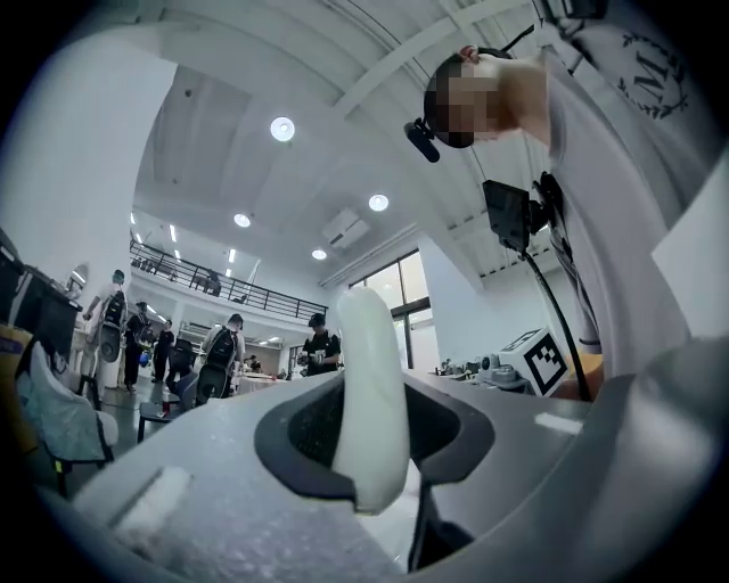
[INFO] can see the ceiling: yep
